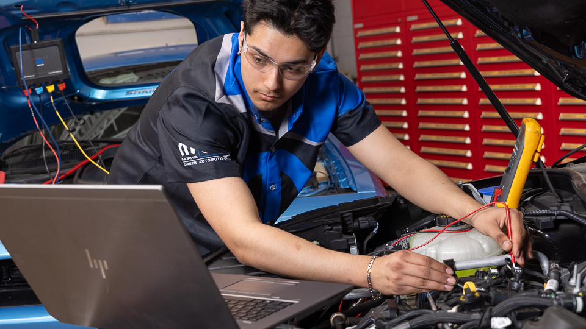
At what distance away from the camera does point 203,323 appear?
0.67 metres

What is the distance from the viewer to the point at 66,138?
2.45 metres

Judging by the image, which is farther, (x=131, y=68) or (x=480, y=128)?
(x=480, y=128)

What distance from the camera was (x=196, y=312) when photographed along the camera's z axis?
66 centimetres

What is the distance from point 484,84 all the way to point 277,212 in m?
0.69

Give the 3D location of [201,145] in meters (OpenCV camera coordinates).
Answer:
(-0.20, -0.04, 1.05)

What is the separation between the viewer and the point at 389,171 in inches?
52.7

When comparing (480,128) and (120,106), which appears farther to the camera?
(480,128)

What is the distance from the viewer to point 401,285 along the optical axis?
84 cm

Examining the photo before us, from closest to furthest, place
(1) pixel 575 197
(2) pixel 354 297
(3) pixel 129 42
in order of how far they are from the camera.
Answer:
(2) pixel 354 297, (1) pixel 575 197, (3) pixel 129 42

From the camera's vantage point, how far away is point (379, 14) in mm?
4133

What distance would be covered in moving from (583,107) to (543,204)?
90.6 inches

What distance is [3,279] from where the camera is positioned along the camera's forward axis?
5.12 feet

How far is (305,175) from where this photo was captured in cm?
143

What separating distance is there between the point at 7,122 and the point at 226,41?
121 cm

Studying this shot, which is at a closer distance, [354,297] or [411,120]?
[354,297]

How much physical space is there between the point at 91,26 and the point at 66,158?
3756mm

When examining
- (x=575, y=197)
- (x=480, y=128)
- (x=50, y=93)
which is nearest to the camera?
(x=575, y=197)

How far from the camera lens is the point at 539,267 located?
1014 millimetres

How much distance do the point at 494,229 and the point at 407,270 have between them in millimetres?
291

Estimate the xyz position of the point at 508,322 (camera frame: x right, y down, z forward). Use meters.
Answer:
(0.29, 0.22, 0.66)

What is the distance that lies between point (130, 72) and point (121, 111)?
0.70ft

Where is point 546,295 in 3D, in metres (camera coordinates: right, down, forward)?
(0.37, 0.19, 0.71)
